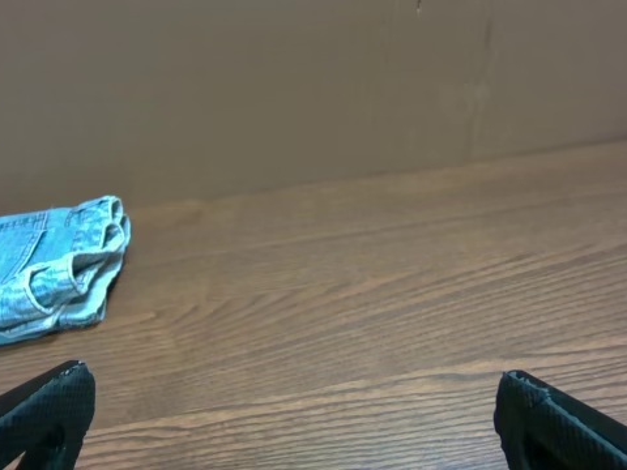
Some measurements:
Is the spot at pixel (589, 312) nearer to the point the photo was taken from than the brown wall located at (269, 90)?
yes
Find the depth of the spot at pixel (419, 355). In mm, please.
325 mm
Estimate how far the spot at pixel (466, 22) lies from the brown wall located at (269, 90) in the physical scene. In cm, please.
26.7 cm
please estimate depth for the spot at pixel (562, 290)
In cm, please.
38.1 cm
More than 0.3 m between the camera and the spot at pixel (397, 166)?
yes
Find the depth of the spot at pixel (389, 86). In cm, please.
57.3 cm
